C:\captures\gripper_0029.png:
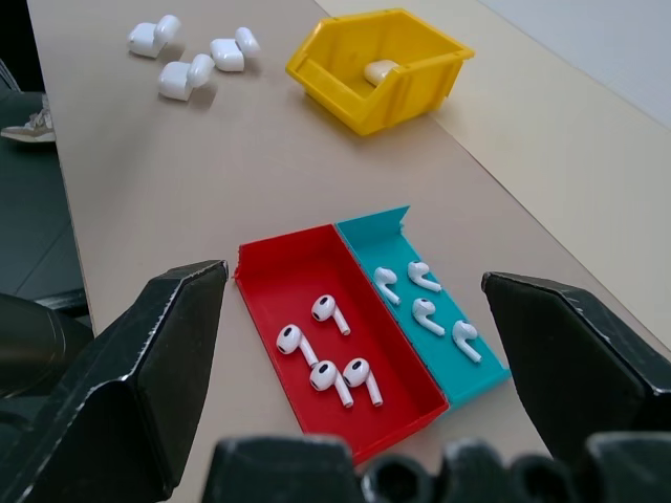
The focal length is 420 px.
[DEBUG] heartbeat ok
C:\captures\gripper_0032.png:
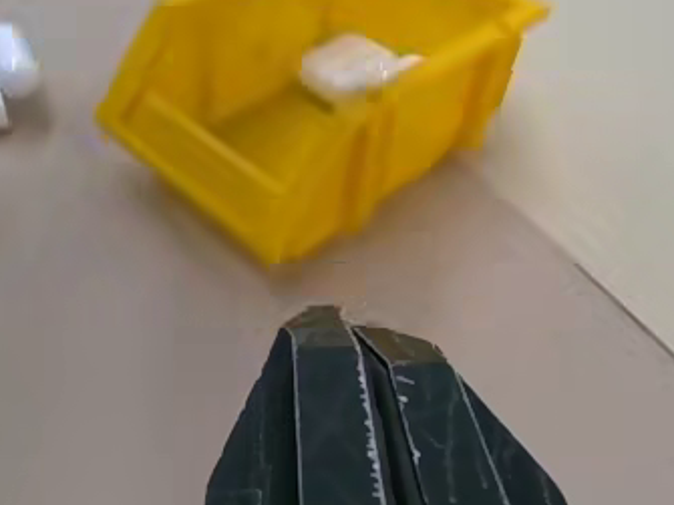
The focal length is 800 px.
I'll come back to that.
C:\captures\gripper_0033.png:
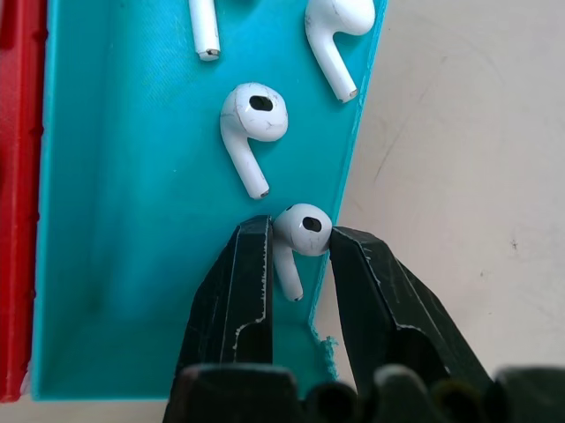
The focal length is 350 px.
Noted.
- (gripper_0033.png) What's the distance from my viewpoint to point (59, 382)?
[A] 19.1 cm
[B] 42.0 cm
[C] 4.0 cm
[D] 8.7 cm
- [D]
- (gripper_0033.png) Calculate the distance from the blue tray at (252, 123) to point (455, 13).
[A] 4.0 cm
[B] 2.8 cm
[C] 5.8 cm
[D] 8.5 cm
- [D]
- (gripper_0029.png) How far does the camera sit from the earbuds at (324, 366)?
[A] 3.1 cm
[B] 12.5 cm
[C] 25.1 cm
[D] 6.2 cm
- [C]
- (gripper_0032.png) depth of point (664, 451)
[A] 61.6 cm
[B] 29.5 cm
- [B]
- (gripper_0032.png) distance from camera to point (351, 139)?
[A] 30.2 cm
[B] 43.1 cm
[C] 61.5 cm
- [A]
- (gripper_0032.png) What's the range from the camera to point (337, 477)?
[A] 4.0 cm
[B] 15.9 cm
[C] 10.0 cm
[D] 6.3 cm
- [D]
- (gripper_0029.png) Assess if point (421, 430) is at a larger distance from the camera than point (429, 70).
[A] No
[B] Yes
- [A]
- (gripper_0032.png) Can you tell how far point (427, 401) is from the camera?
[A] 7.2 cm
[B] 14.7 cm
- [A]
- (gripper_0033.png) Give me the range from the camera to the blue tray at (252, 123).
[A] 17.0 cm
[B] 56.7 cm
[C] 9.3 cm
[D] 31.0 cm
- [C]
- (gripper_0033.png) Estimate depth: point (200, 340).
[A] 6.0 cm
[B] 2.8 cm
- [A]
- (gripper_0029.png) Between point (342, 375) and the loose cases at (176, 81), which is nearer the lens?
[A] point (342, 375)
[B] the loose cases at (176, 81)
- [A]
